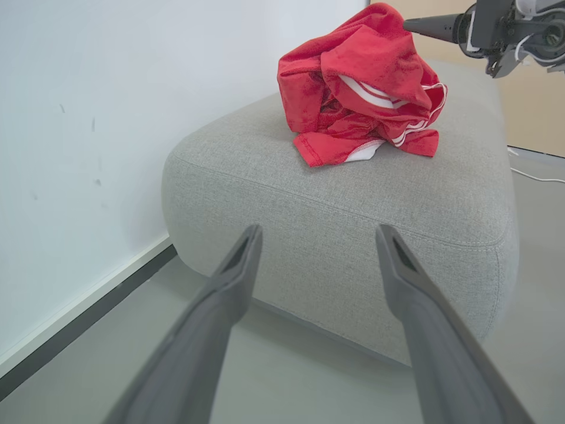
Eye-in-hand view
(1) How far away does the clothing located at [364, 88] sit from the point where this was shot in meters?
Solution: 0.345
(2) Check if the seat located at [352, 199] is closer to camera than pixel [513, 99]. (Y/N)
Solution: Y
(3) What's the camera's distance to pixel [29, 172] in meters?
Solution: 0.440
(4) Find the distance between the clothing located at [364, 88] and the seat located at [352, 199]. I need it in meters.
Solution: 0.138
